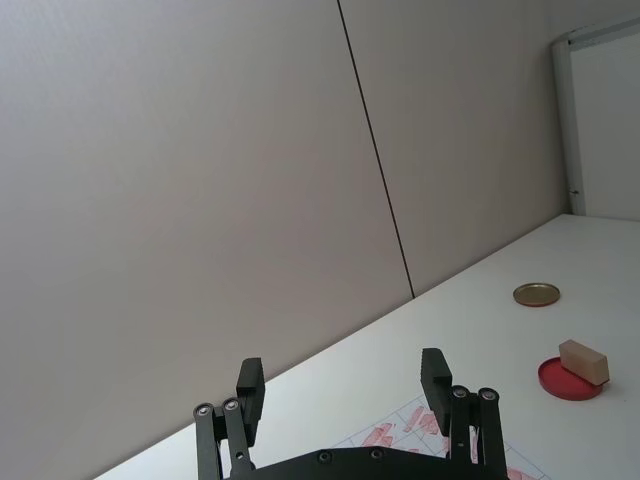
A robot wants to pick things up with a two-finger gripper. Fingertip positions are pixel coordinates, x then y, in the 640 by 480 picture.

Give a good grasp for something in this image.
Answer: [[528, 373], [621, 382]]

